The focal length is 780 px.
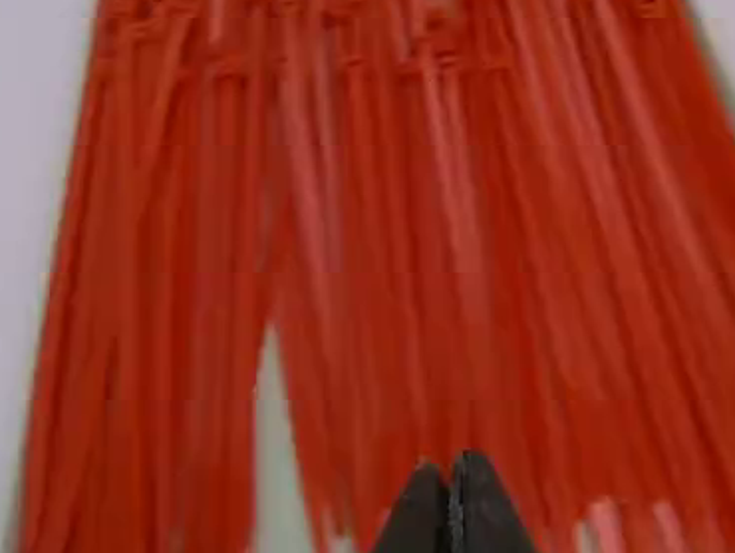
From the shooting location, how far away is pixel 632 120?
0.298 m

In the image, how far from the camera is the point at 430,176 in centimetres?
28.8

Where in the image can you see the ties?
(453, 187)

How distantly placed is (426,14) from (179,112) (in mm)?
114

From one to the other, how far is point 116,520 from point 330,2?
0.726 ft

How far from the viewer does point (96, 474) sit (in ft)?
0.776

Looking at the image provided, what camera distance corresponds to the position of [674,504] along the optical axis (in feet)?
0.752

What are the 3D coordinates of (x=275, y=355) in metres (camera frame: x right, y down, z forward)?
(-0.030, 0.025, 0.260)

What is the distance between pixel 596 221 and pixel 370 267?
0.084 meters

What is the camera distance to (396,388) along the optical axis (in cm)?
24.9

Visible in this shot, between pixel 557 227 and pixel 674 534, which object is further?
pixel 557 227

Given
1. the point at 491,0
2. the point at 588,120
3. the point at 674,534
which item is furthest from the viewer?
the point at 491,0

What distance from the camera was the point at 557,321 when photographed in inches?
10.09

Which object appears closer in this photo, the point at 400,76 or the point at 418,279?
the point at 418,279

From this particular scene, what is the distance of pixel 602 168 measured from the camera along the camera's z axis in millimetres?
288

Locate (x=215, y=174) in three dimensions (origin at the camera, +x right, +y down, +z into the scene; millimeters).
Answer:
(-55, -38, 290)

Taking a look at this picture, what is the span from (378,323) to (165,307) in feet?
0.227

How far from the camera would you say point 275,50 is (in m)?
0.323
